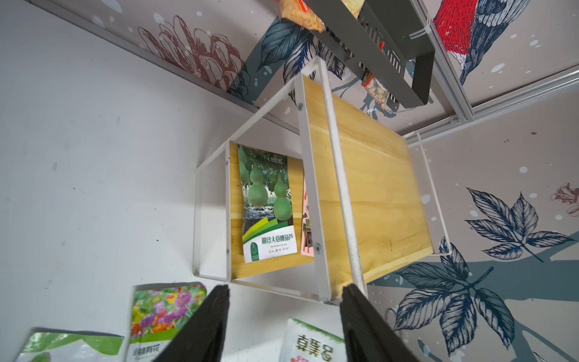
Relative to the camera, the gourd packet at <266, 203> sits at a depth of 14 in.
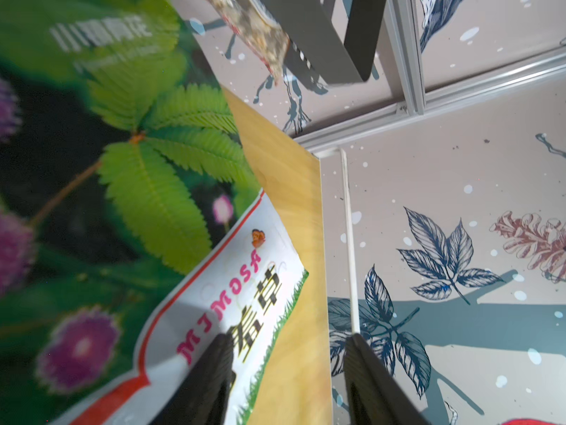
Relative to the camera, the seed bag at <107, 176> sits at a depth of 3 in.
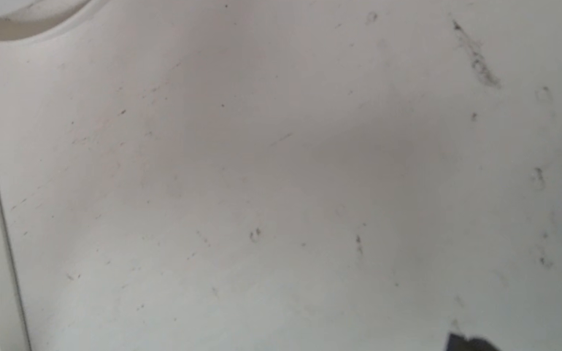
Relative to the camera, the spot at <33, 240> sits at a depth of 7 in.
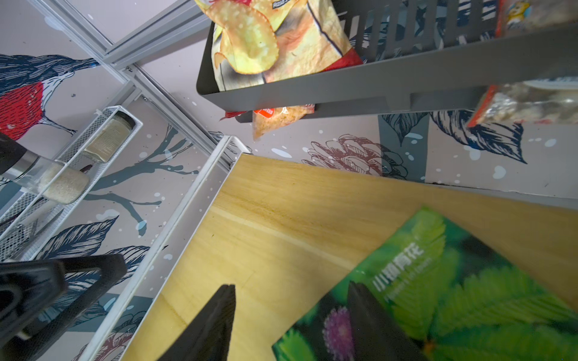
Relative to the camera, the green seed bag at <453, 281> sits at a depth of 3 in.
